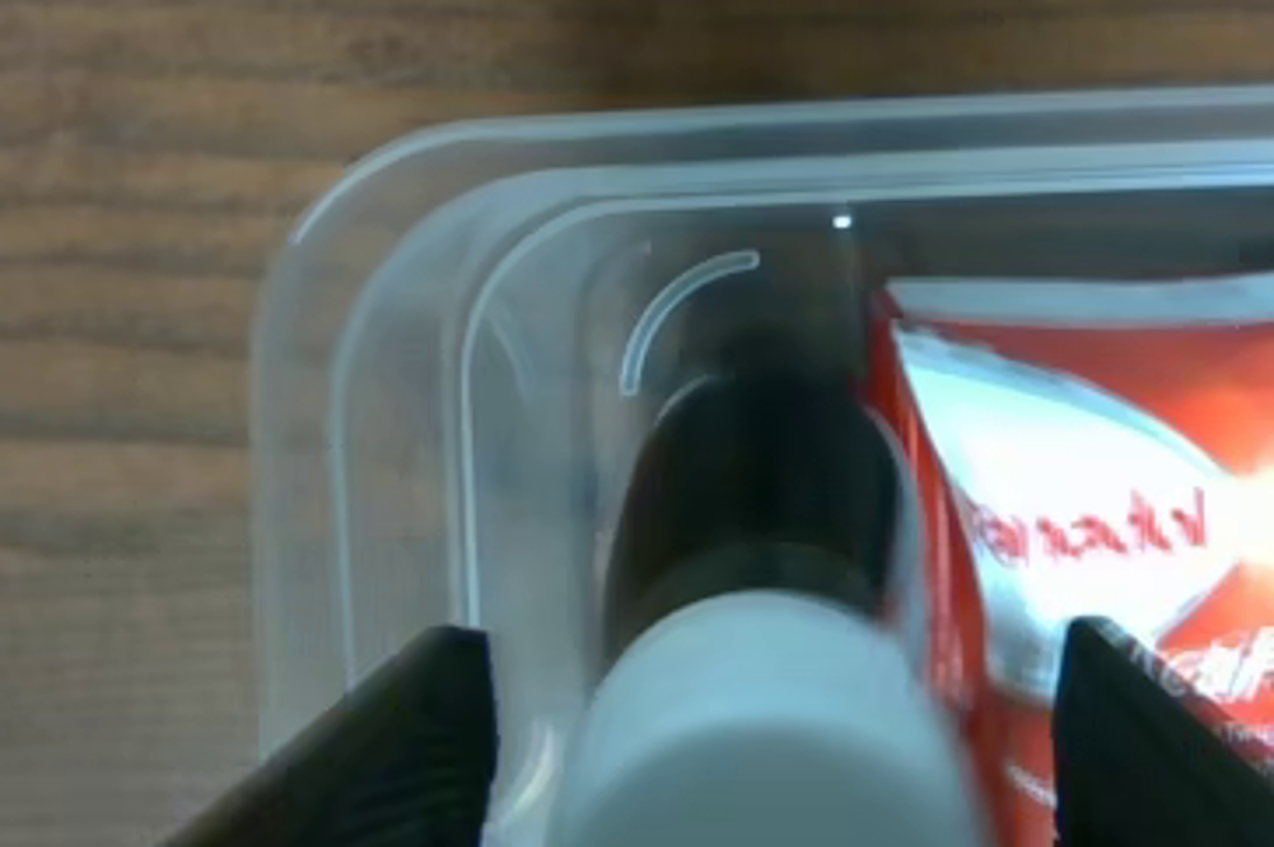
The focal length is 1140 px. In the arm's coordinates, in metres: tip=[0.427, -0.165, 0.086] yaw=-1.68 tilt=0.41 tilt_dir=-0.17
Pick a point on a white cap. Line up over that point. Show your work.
White cap: at (761, 778)
Spot straight below the gripper: (732, 680)
Offset right in the picture ~ 0.001 m
Offset up in the picture ~ 0.004 m
Picture right, in the arm's axes = (cos(yaw), sin(yaw)) = (cos(-1.68), sin(-1.68)) = (-0.109, -0.994)
Picture up, in the arm's axes = (-sin(yaw), cos(yaw)) = (0.994, -0.109)
Move = offset right * picture right + offset up * picture up = 0.001 * (-0.109, -0.994) + 0.004 * (0.994, -0.109) = (0.004, -0.001) m
Target = tip + move = (0.427, -0.165) + (0.004, -0.001) = (0.431, -0.166) m
Length of the move = sqrt(0.004**2 + (-0.001)**2) = 0.004 m
Lined up already (within 0.02 m)? 0.004 < 0.02, so yes
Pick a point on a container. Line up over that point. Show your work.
Container: at (530, 264)
Spot straight below the gripper: (732, 680)
Offset right in the picture ~ -0.033 m
Offset up in the picture ~ 0.032 m
Picture right, in the arm's axes = (cos(yaw), sin(yaw)) = (cos(-1.68), sin(-1.68)) = (-0.109, -0.994)
Picture up, in the arm's axes = (-sin(yaw), cos(yaw)) = (0.994, -0.109)
Move = offset right * picture right + offset up * picture up = -0.033 * (-0.109, -0.994) + 0.032 * (0.994, -0.109) = (0.035, 0.029) m
Target = tip + move = (0.427, -0.165) + (0.035, 0.029) = (0.462, -0.136) m
Length of the move = sqrt(0.035**2 + 0.029**2) = 0.045 m
Lined up already (within 0.02 m)? 0.045 >= 0.02, so no
